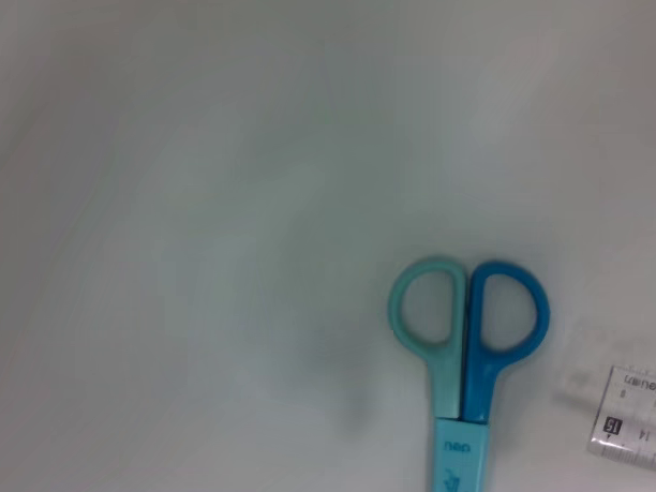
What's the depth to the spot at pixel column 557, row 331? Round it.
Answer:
22 centimetres.
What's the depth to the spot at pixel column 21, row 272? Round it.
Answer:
25 centimetres.
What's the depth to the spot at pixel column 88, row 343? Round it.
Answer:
25 centimetres.
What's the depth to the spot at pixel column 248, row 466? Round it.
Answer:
24 centimetres.
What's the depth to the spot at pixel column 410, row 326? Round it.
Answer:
23 centimetres.
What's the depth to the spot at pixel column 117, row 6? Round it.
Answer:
24 centimetres.
